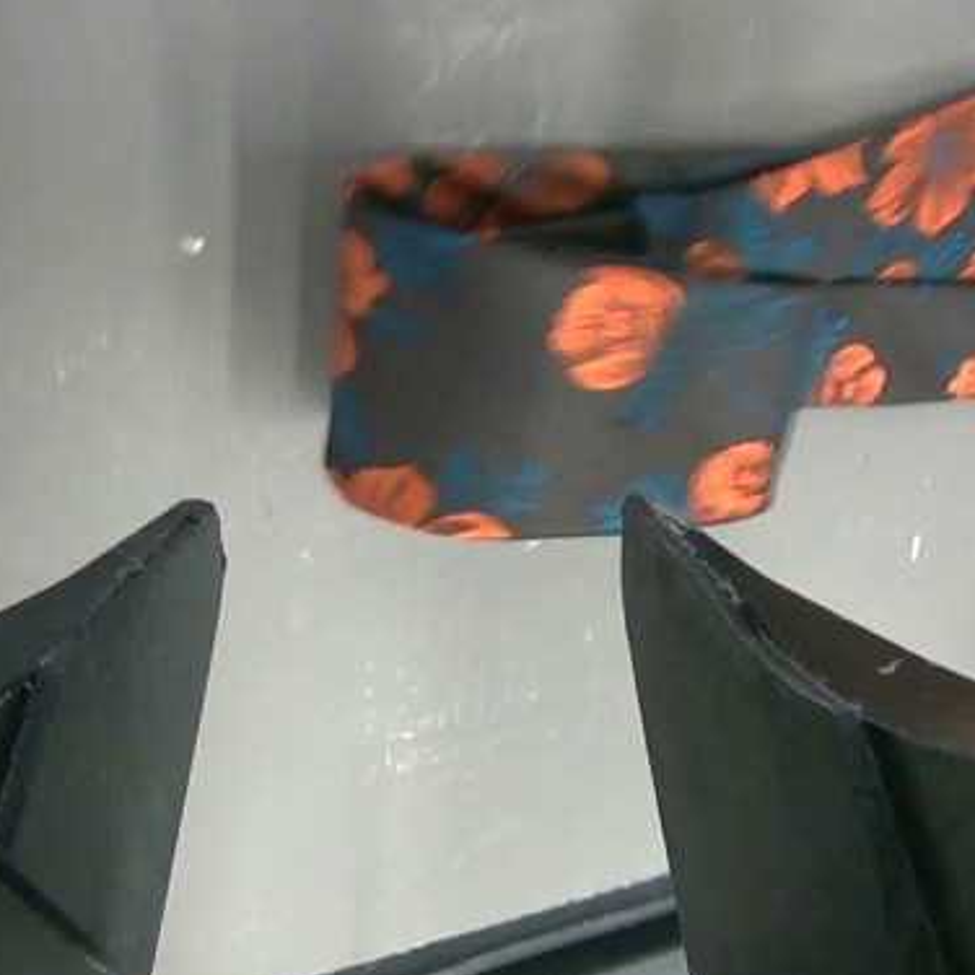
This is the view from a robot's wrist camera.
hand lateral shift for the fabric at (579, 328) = 2.8 cm to the right
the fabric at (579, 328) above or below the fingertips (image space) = above
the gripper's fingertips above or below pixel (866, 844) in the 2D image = above
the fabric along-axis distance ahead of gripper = 4.0 cm
